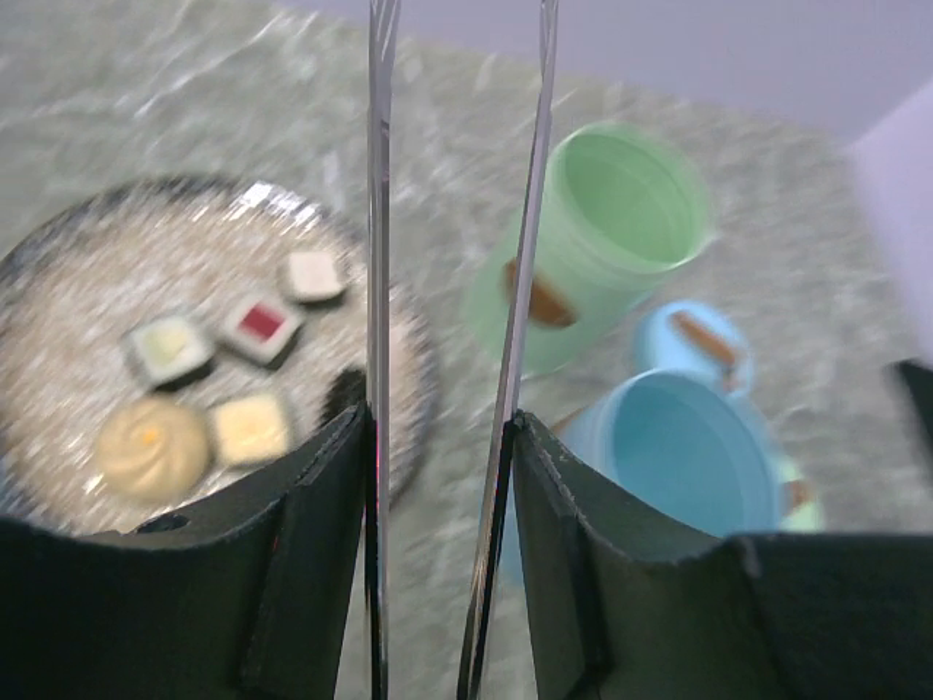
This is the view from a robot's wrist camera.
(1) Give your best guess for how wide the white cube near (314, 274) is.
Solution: 3.5 cm.
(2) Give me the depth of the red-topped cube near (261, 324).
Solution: 35.8 cm.
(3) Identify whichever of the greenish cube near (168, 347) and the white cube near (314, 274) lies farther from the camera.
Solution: The white cube.
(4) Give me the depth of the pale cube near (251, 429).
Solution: 33.1 cm.
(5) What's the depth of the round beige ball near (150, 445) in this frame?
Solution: 29.8 cm.
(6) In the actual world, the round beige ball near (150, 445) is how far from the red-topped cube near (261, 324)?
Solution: 9.7 cm.
